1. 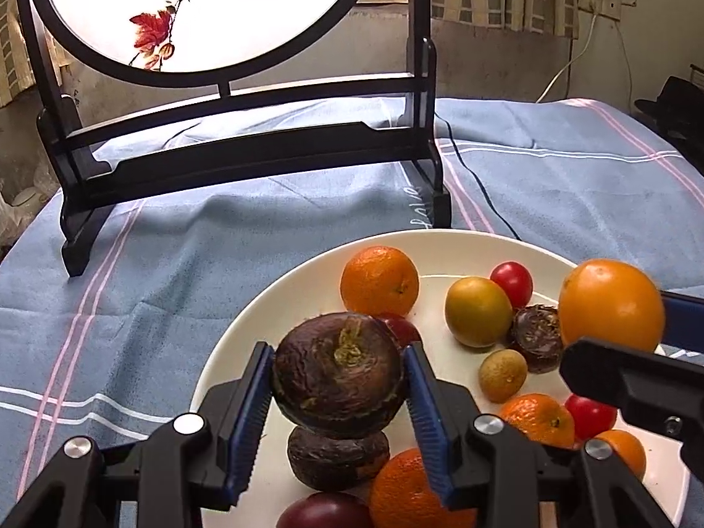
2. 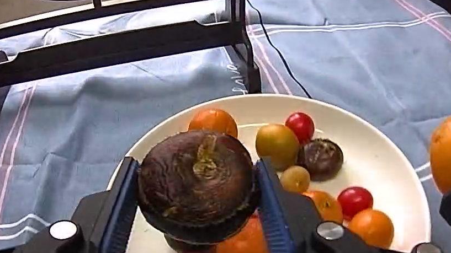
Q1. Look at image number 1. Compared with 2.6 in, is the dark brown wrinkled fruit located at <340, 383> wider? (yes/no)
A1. No.

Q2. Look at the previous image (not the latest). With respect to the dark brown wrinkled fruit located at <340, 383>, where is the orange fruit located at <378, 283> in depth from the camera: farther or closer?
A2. Farther.

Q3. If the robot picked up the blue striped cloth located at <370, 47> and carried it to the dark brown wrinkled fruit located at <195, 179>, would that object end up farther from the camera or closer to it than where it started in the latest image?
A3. Closer.

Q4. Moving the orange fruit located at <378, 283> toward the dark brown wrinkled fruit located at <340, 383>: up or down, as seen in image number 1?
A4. Down.

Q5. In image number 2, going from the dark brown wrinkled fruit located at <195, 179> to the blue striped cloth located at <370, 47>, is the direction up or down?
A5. Up.

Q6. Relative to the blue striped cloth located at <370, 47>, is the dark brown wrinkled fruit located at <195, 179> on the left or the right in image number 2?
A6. Left.

